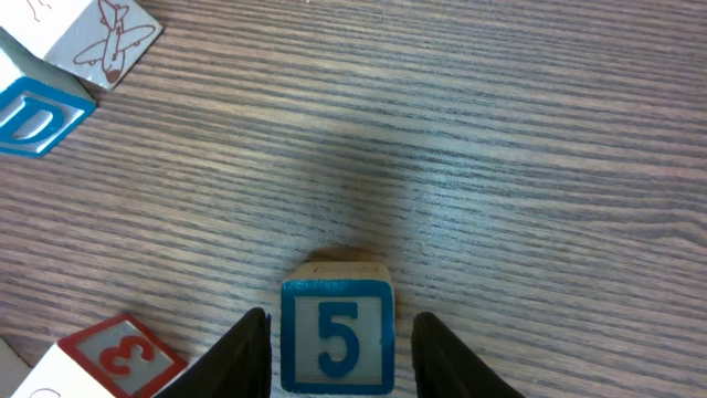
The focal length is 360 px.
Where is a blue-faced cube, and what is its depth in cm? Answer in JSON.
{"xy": [337, 333], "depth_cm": 8.9}
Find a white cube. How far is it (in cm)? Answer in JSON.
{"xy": [90, 34], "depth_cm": 10.8}
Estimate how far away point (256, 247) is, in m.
0.13
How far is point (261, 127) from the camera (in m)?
0.13
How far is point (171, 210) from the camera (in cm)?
12.8
